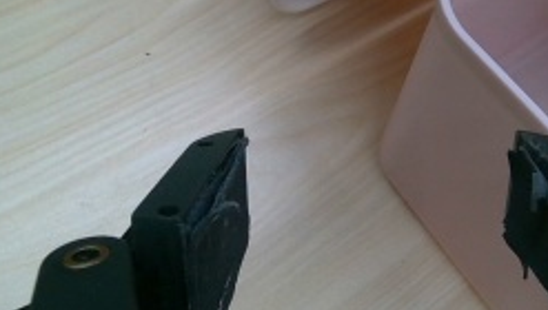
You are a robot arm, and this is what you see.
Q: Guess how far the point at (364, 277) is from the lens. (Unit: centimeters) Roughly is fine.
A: 23
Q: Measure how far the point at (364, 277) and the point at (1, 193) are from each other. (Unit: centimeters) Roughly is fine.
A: 18
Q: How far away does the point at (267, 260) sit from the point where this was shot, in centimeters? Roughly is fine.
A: 23
